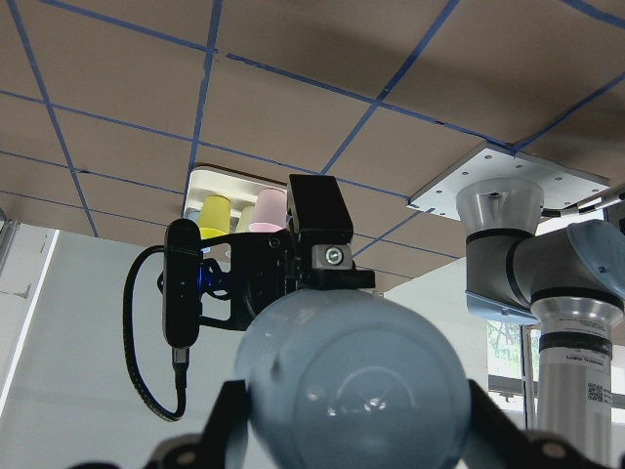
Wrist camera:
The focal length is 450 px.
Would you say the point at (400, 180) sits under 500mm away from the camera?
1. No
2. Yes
1. No

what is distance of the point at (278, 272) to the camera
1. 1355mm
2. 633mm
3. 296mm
3. 296mm

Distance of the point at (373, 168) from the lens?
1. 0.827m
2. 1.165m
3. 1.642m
1. 0.827m

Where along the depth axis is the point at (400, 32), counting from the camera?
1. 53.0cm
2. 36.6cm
1. 53.0cm

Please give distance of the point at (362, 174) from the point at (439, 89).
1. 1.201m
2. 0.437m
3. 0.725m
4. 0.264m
4. 0.264m

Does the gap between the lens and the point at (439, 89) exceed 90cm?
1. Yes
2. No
2. No

